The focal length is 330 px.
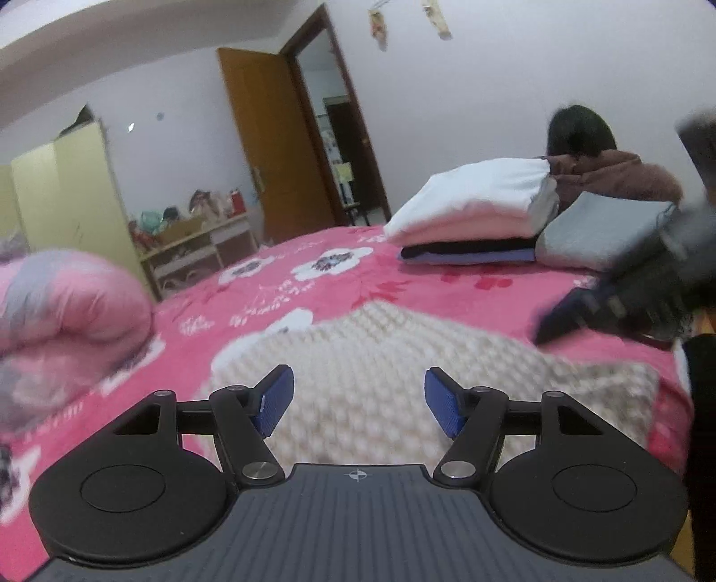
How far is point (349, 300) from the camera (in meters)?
0.596

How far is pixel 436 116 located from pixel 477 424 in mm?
1800

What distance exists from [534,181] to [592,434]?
0.537 meters

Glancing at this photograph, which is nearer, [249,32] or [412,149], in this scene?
[412,149]

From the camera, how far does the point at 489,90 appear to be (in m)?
1.235

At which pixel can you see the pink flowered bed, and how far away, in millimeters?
(448, 296), 496 millimeters

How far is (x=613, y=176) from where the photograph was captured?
1.625 feet

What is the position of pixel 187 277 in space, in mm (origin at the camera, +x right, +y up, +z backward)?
(-1077, 102, -1910)

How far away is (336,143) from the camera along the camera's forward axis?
10.300ft

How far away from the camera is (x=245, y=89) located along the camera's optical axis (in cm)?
202.0

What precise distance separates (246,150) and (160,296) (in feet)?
3.723

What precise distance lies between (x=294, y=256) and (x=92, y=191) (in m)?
1.583

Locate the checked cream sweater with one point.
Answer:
[403, 358]

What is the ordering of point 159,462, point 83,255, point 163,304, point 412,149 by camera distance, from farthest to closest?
point 412,149, point 163,304, point 83,255, point 159,462

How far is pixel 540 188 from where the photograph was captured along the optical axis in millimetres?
490

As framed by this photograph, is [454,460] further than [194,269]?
No

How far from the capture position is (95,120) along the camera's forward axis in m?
1.426

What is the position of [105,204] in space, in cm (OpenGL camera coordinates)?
(-157.8, 55.4, -158.6)

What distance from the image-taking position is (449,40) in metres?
1.232

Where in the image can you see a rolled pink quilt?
[67,323]
